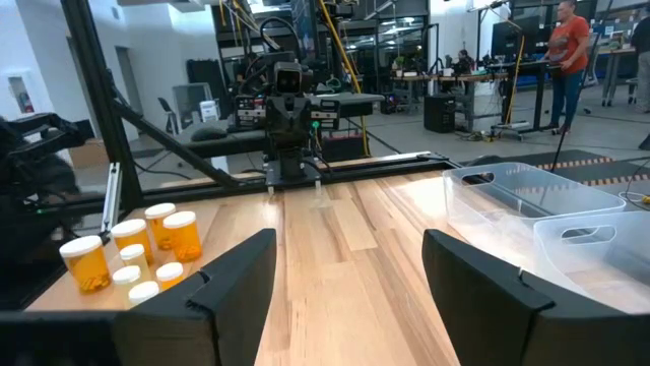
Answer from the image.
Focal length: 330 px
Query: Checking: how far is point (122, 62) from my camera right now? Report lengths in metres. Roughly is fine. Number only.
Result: 4.55
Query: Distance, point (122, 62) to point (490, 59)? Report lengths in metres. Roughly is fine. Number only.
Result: 4.94
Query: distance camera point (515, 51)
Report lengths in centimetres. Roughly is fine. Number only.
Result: 398
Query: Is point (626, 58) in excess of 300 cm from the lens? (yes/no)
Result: yes
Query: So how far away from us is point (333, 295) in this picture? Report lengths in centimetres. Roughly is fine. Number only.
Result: 39
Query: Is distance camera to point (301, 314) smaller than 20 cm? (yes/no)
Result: no
